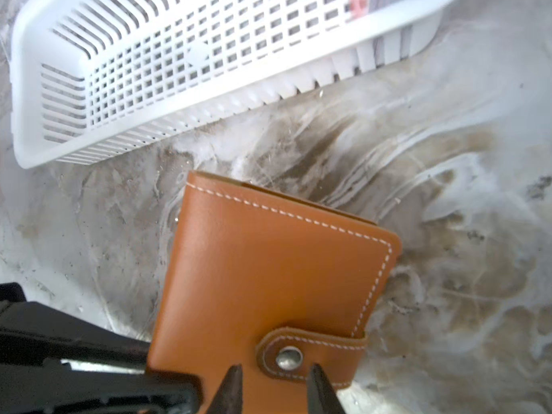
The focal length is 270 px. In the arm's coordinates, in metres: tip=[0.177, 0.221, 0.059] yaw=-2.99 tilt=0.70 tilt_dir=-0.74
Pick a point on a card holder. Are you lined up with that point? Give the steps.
Card holder: at (270, 279)
Going straight down, the gripper lands at: (274, 377)
Error right in the picture ~ 0.001 m
Error up in the picture ~ 0.033 m
Picture right, in the arm's axes = (cos(yaw), sin(yaw)) = (cos(-2.99), sin(-2.99)) = (-0.989, -0.151)
Picture up, in the arm's axes = (-sin(yaw), cos(yaw)) = (0.151, -0.989)
Move = error right * picture right + error up * picture up = 0.001 * (-0.989, -0.151) + 0.033 * (0.151, -0.989) = (0.004, -0.033) m
New position = tip + move = (0.177, 0.221) + (0.004, -0.033) = (0.181, 0.188) m
Length of the move = sqrt(0.004**2 + (-0.033)**2) = 0.033 m
Lined up (within 0.02 m)? 0.033 >= 0.02, so no
